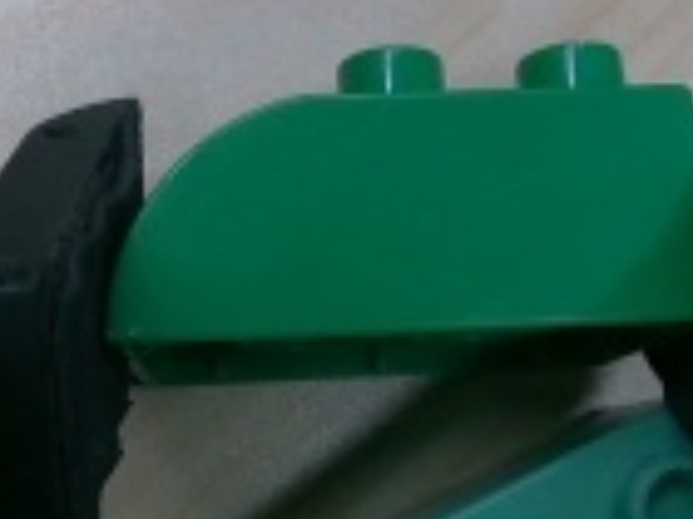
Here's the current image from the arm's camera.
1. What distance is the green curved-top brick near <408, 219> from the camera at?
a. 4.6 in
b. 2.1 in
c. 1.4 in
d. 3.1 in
d. 3.1 in
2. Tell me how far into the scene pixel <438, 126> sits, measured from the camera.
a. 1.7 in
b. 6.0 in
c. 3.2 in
c. 3.2 in
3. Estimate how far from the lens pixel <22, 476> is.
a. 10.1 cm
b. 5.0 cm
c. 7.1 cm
c. 7.1 cm
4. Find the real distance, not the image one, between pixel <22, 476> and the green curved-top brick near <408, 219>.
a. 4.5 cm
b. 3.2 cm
b. 3.2 cm
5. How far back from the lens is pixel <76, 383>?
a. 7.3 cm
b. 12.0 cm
a. 7.3 cm
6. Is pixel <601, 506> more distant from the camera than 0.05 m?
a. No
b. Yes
b. Yes
